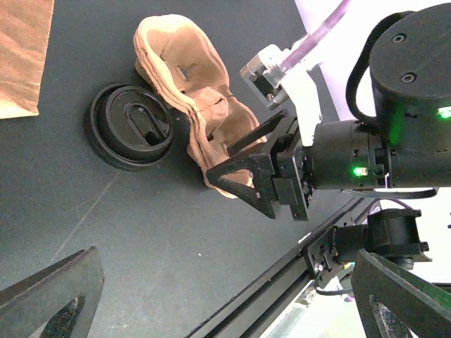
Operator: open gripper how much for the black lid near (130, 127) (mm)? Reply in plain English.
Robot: The physical width of the black lid near (130, 127) comes out to 80mm.
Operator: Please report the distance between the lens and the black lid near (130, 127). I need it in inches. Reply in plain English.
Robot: Along the camera's viewing axis, the black lid near (130, 127) is 10.1in out.
